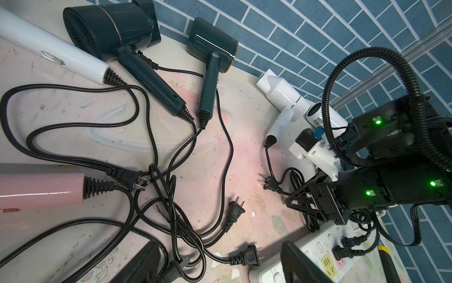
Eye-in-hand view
If you want to line up with the black plug seen at (x=127, y=177), is it a left or a right move?
left
How far away from the fingertips is the white power strip?
approximately 11.4 in
how much further does the gripper need to advance to be level with the black plug seen at (x=127, y=177)
approximately 4.2 in
